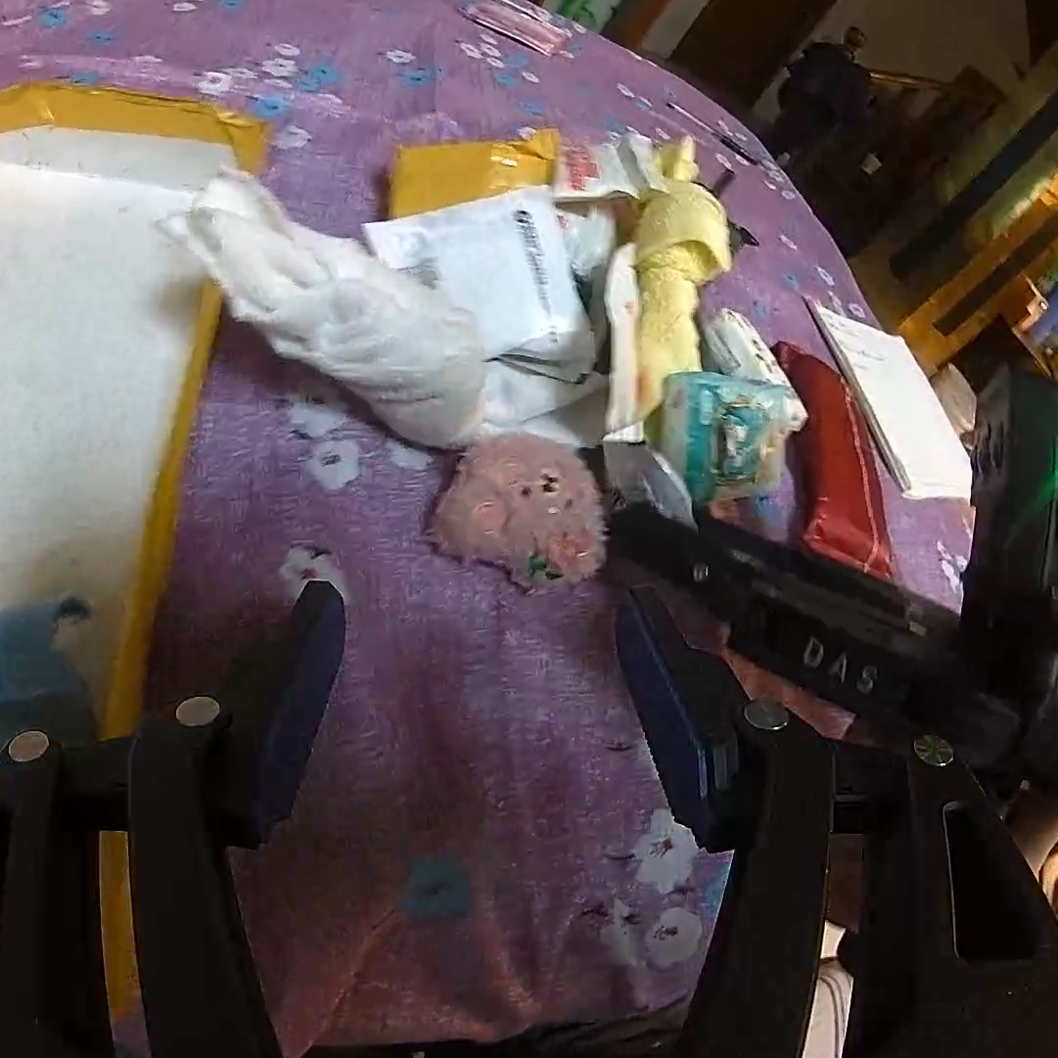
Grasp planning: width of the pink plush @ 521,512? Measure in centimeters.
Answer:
5.4
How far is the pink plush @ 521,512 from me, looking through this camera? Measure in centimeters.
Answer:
18.1
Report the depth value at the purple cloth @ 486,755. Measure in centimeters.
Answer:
15.7
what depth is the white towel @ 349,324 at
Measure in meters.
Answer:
0.163
